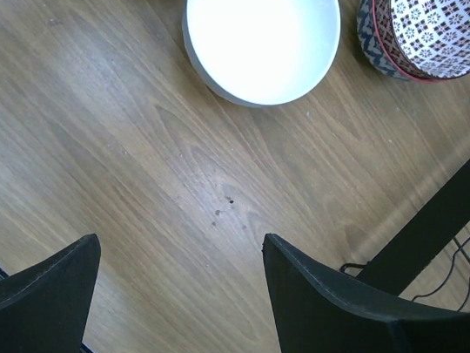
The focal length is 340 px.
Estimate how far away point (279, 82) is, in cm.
25.5
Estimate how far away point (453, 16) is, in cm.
30.4
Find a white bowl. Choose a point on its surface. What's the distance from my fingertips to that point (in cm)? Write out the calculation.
Where the fingertips would meet: at (179, 243), depth: about 14.9 cm
White bowl: at (262, 44), depth: about 26.0 cm
Ahead = object depth - fingertip depth = 26.0 - 14.9 = 11.1 cm
Right of the fingertips: about 5.9 cm
Down from the fingertips: about -13.7 cm
Distance = sqrt(ahead^2 + right^2 + down^2) = sqrt(11.1^2 + 5.9^2 + (-13.7)^2) = 18.6 cm
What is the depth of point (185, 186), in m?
0.303
